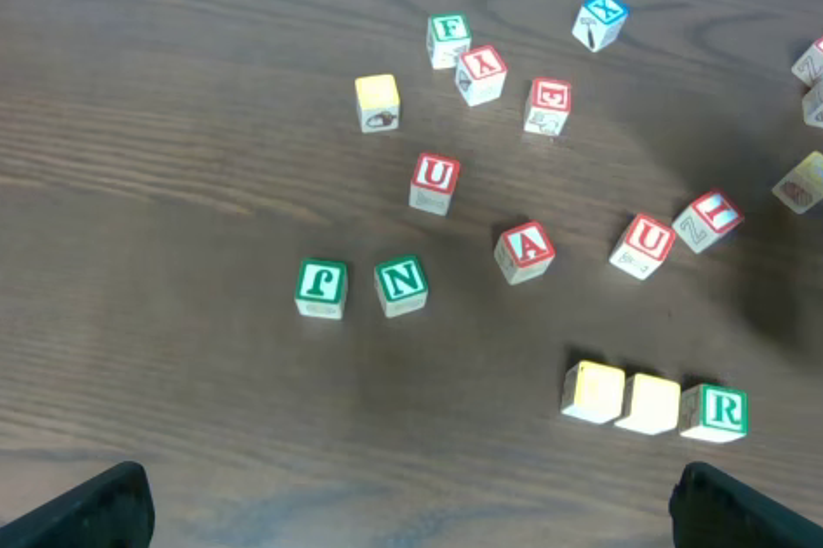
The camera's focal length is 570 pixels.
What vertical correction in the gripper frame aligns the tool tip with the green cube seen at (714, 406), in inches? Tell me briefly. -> The gripper should go 6 inches down.
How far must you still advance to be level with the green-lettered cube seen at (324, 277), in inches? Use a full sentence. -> Only counting the approach direction, the green-lettered cube seen at (324, 277) is forward of the fingertip plane by 11 inches.
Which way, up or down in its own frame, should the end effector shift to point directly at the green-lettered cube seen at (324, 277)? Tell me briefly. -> Move down.
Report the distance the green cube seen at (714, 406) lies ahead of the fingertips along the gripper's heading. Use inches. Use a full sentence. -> Projected onto the approach axis, the distance from the fingertips to the green cube seen at (714, 406) comes to 9 inches.
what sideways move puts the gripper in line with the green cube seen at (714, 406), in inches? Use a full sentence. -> Seen from the wrist camera, the green cube seen at (714, 406) is offset from the fingertips by 8 inches right.
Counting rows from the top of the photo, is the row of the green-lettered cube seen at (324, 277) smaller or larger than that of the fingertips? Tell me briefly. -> The row number is smaller for the green-lettered cube seen at (324, 277).
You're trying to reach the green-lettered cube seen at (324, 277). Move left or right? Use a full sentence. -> The lateral correction needed for the green-lettered cube seen at (324, 277) is to the left.
